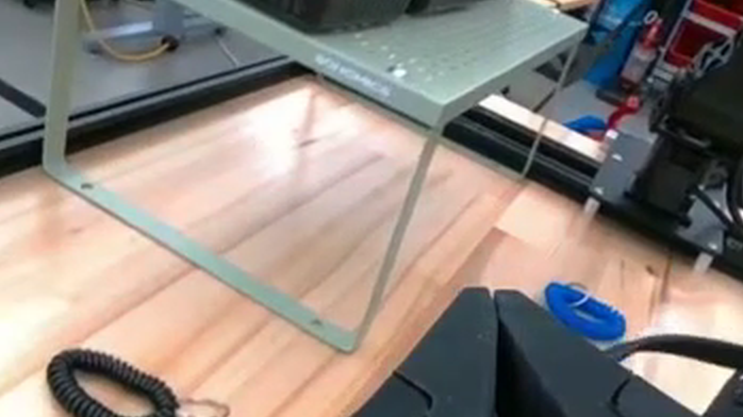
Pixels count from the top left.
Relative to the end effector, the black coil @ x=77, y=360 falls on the left.
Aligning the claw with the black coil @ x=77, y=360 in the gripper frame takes 167 mm to the left and 112 mm down.
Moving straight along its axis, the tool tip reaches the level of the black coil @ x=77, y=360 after 164 mm.
